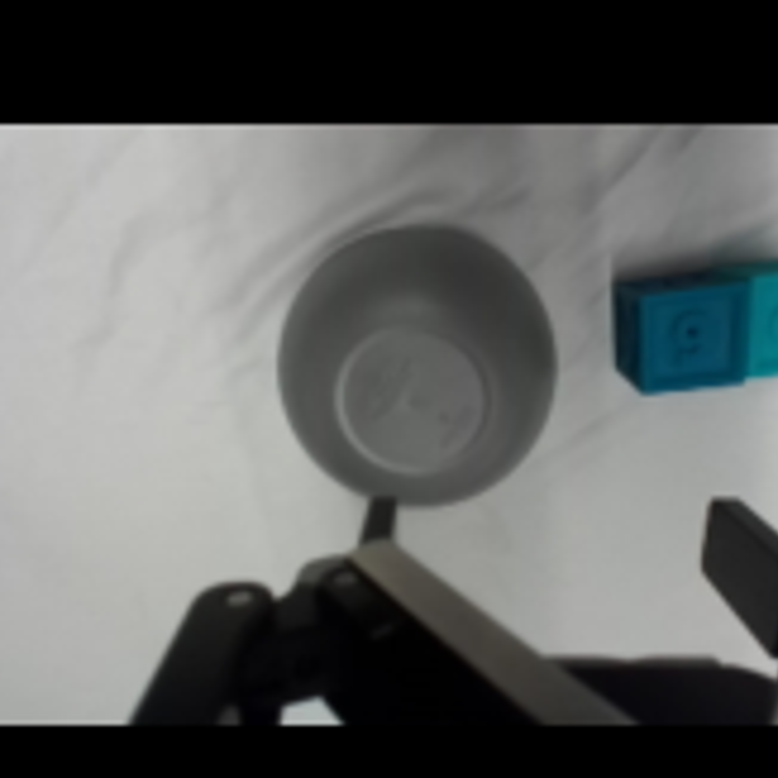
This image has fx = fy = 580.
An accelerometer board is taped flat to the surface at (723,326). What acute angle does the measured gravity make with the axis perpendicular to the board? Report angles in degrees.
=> 2
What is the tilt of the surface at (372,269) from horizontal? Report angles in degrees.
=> 55
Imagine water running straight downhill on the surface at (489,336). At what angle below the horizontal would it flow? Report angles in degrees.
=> 44
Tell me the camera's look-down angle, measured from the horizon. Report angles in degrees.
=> 74
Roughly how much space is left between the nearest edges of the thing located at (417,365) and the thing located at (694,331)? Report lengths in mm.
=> 38
